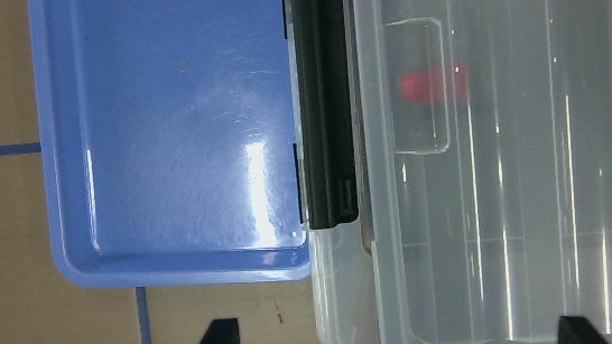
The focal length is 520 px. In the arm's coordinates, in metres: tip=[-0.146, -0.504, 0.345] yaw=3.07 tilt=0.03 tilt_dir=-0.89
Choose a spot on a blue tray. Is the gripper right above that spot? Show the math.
Blue tray: pixel (160, 55)
Where the gripper would land: (383, 167)
Gap right in the image ≈ -0.213 m
Gap up in the image ≈ 0.111 m
Image right, in the arm's axes = (cos(yaw), sin(yaw)) = (cos(3.07), sin(3.07)) = (-0.997, 0.072)
Image up, in the arm's axes = (-sin(yaw), cos(yaw)) = (-0.072, -0.997)
Move = gap right × image right + gap up × image up = -0.213 × (-0.997, 0.072) + 0.111 × (-0.072, -0.997) = (0.204, -0.126) m
Goal = tip + move = (-0.146, -0.504) + (0.204, -0.126) = (0.058, -0.630) m
Distance to move = √(0.204² + (-0.126)²) = 0.240 m
Lined up (within 0.02 m)? 0.240 ≥ 0.02, so no
